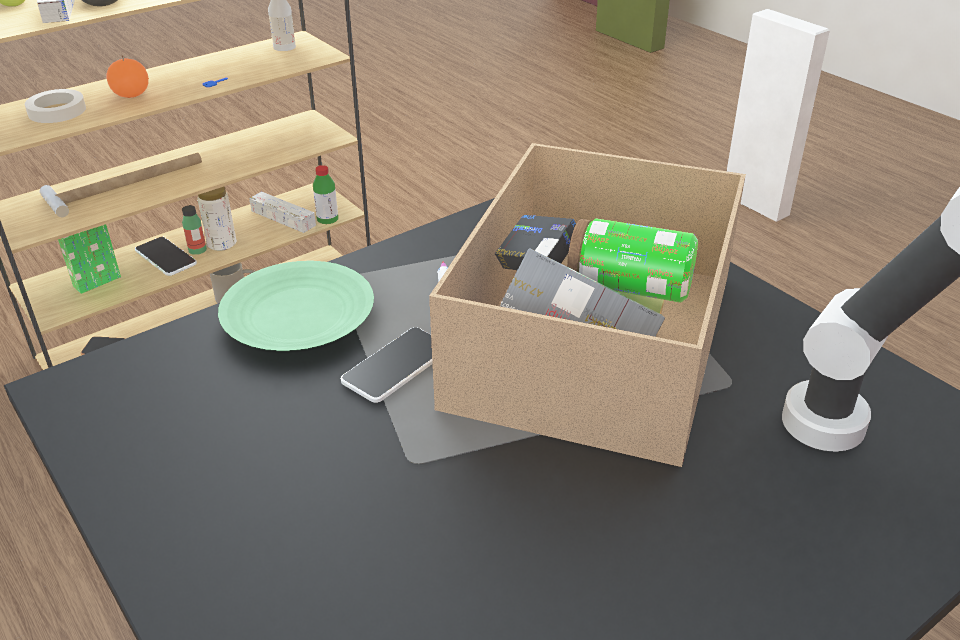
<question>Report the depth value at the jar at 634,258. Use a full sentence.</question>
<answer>Seen from the camera, the jar at 634,258 lies at a depth of 109.2 centimeters.</answer>
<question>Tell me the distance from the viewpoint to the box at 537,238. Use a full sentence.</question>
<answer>The box at 537,238 lies at roughly 117.1 centimeters from the camera.</answer>
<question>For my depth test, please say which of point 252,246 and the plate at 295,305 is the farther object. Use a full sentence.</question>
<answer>Of the pair point 252,246 and the plate at 295,305, the one farther out is point 252,246.</answer>
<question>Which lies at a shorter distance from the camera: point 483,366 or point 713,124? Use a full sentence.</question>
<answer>Of point 483,366 and point 713,124, nearest the camera position is point 483,366.</answer>
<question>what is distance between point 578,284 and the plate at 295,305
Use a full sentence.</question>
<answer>From point 578,284 to the plate at 295,305 it is 43.9 centimeters.</answer>
